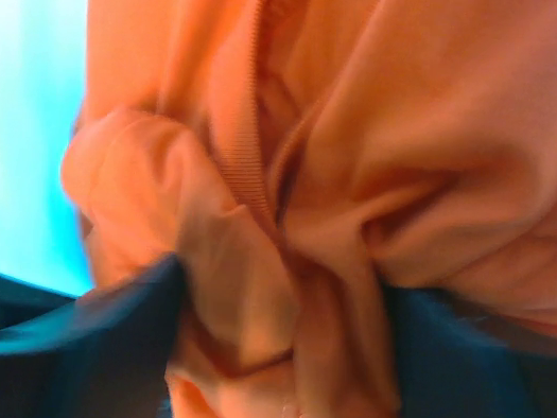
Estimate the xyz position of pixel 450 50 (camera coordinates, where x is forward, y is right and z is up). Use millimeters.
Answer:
(107, 44, 41)

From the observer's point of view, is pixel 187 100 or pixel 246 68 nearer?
pixel 246 68

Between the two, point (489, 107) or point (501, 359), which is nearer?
point (501, 359)

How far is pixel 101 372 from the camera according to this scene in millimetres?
78

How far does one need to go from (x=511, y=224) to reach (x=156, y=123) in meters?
0.114

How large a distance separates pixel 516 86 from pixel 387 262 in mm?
54

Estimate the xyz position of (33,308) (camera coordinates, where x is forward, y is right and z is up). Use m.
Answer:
(0.177, -0.105, -0.043)

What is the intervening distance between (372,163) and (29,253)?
22.7cm

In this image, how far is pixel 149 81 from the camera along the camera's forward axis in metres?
0.155

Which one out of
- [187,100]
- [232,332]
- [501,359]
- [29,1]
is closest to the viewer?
[501,359]

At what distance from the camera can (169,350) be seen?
0.406 ft

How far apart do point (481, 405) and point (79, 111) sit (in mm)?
201

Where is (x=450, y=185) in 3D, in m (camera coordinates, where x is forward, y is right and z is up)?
(0.112, 0.046, 0.006)

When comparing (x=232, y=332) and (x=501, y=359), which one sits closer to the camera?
(x=501, y=359)

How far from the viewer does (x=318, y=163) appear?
0.119 meters

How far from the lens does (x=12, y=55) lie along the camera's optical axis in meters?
0.217

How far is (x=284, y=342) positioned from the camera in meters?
0.117

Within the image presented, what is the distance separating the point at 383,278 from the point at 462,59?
6.1 centimetres

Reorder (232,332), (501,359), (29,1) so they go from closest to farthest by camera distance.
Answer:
(501,359)
(232,332)
(29,1)

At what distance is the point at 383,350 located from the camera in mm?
115

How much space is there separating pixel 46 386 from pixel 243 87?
0.298ft

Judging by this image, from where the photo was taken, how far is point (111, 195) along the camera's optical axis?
0.142 m

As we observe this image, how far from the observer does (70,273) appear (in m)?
0.235
